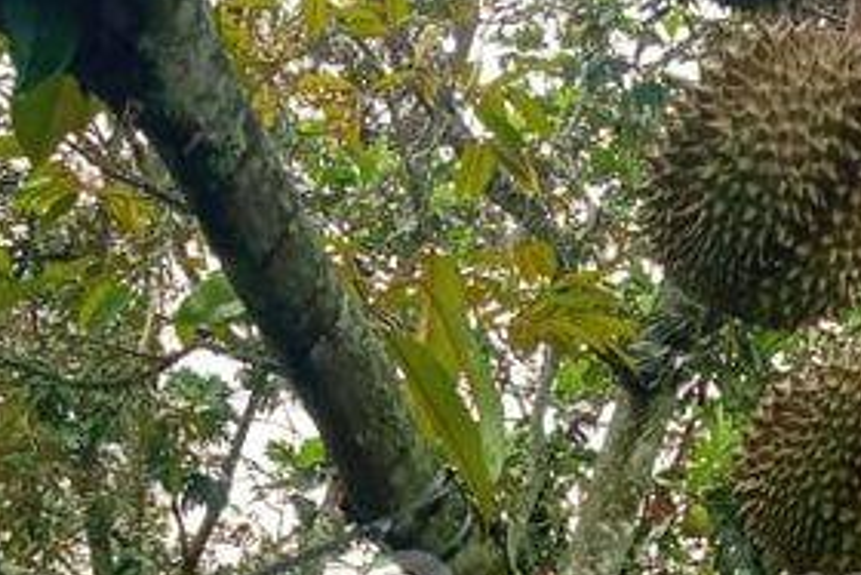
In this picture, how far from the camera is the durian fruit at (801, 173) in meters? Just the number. 1.53
